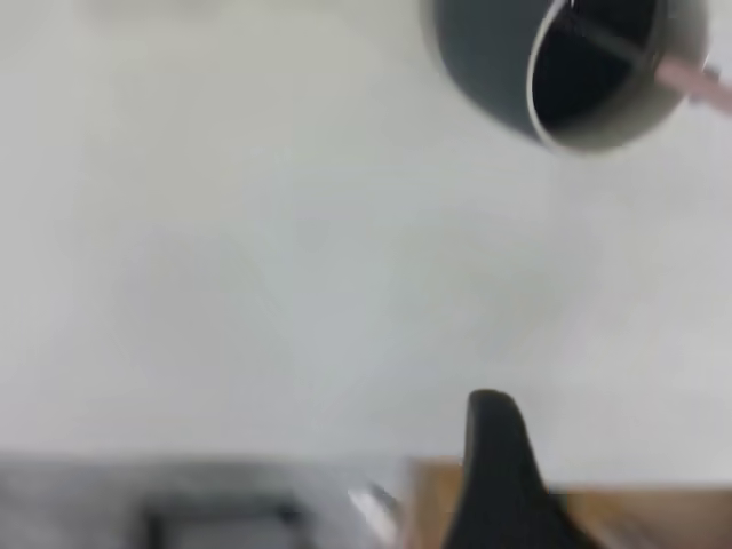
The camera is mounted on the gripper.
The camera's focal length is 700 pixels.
Operator: Which one's further back, the spot at pixel (221,106) or the spot at pixel (694,318)?
Robot: The spot at pixel (694,318).
Operator: How far does the spot at pixel (348,406) lie from the point of view of this shot (cm)?
Robot: 46.0 centimeters.
Operator: how far away is the spot at pixel (550,363) from the camera in this shot
[cm]
Robot: 49.2 centimeters.
Operator: I want to know how far the spot at pixel (660,468) is from the camera. [cm]
Robot: 57.4 centimeters.
Operator: What's the depth to the spot at pixel (671,228) (cm)?
Robot: 46.2 centimeters.
